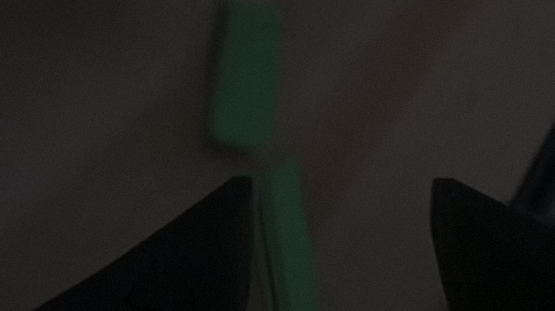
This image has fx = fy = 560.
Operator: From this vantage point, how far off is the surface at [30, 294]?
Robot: 0.167 m
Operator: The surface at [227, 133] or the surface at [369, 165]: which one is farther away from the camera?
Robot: the surface at [369, 165]
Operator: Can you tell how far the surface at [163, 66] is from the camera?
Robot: 0.193 m
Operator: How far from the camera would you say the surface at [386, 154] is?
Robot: 0.227 m
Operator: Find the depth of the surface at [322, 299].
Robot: 0.206 m
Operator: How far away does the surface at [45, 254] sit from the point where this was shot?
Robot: 0.170 m
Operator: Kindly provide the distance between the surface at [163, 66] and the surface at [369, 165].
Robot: 0.089 m
